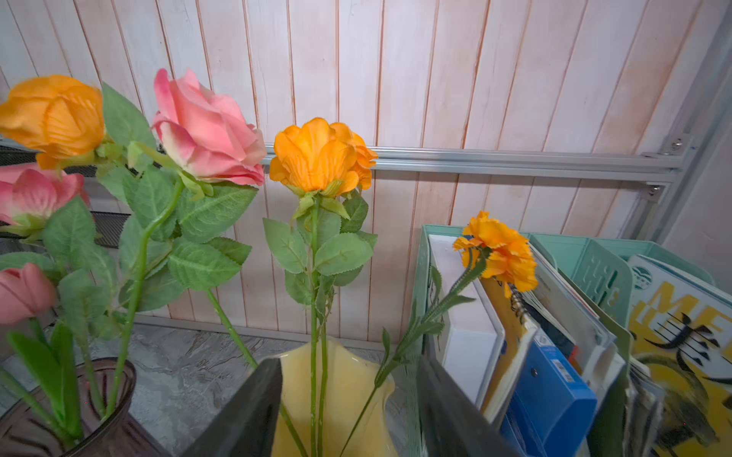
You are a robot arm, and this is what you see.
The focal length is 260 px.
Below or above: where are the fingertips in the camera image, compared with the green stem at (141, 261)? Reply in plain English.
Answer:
The fingertips appear below the green stem at (141, 261) in the camera image.
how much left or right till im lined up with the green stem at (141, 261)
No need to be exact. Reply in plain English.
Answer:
Probably 15 cm left.
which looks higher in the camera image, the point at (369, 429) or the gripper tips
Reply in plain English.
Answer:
In the camera image, the gripper tips appear higher than the point at (369, 429).
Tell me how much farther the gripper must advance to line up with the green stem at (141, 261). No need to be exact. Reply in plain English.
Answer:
Close to 9 cm.
